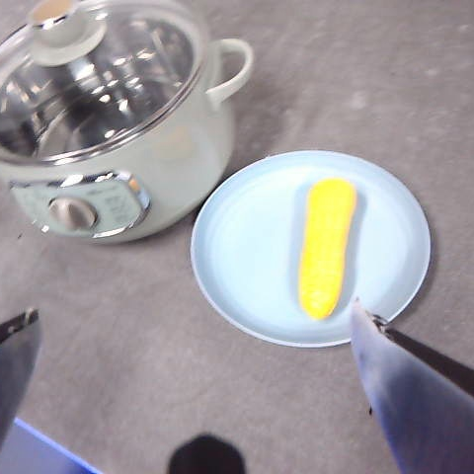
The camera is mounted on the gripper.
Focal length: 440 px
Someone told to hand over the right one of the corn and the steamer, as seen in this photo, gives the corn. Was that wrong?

No

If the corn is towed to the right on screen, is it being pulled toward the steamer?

No

